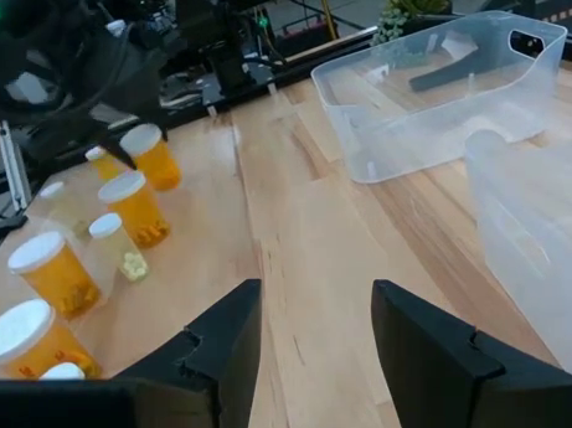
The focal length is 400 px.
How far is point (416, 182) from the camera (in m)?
0.348
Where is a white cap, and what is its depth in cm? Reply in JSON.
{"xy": [17, 329], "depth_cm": 24.3}
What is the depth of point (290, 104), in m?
0.610
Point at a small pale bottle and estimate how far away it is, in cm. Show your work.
Position in the image: (117, 246)
Endpoints: (100, 217), (140, 278)
Apparent size = √((140 − 100)² + (278 − 217)²) = 73 px
Real size ≈ 6.5 cm
Distance from the camera = focal length × real size ÷ apparent size = 400 × 6.5 ÷ 73 = 35.6 cm
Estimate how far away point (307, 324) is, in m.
0.263
